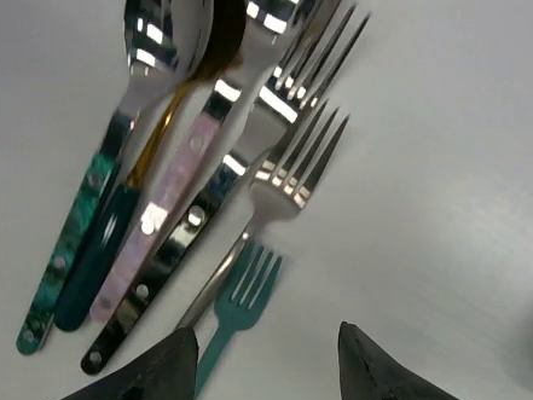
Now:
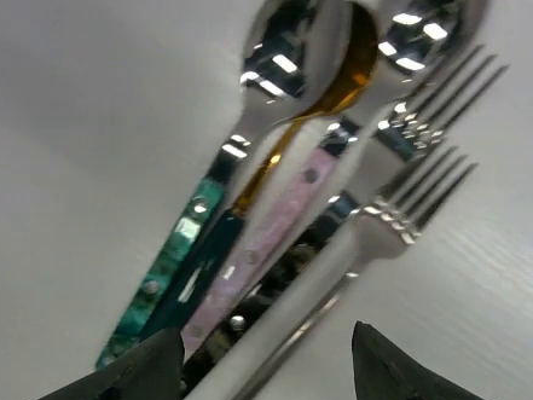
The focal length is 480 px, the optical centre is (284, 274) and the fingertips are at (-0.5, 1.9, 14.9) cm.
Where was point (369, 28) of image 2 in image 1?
out of view
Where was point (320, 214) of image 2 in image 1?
[210, 179]
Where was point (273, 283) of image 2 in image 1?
[172, 251]
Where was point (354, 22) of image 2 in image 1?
out of view
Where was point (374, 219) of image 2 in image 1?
[265, 185]
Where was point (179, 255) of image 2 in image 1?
[81, 230]
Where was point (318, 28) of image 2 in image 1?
out of view
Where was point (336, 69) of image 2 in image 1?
[208, 36]
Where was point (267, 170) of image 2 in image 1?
[156, 141]
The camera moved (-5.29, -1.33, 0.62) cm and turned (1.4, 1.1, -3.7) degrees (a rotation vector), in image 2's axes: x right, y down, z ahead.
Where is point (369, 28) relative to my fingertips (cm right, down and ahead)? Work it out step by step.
Match in image 1: out of view, so can't triangulate
Depth by eye ≈ 19.5 cm
Right of the camera = (x - centre x) · depth / focal length = (369 - 284) · 19.5 / 480 = 3.5 cm
Down from the camera = (y - centre y) · depth / focal length = (28 - 274) · 19.5 / 480 = -10.0 cm
From the fingertips = (right, down, depth) - fingertips = (3.5, -10.0, 19.5) - (-0.5, 1.9, 14.9) = (4.0, -11.9, 4.6) cm
Between the fingers? no
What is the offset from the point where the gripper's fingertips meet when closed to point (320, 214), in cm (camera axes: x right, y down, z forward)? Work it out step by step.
Match in image 1: (210, 179)
Lens distortion: small
Corrected for the turn = (210, 179) rotated by (-1.4, -1.1, 3.7) degrees = (207, 186)
Disparity in x = 207 - 320 = -113 px
Pixels from centre = 207 - 284 = -77 px
Depth = (focal length · move right - pixels from centre · move ahead) / disparity = (480 · (-5.29) - (-77) · 0.62) / (-113) = (-2539.2 - (-47.74)) / (-113) = -2491.46 / (-113) = 22.0 cm
Right of the camera = (x - centre x) · depth / focal length = (320 - 284) · 22.0 / 480 = 1.6 cm
Down from the camera = (y - centre y) · depth / focal length = (214 - 274) · 22.0 / 480 = -2.8 cm
From the fingertips = (right, down, depth) - fingertips = (1.6, -2.8, 22.0) - (-0.5, 1.9, 14.9) = (2.1, -4.7, 7.1) cm
Between the fingers? no
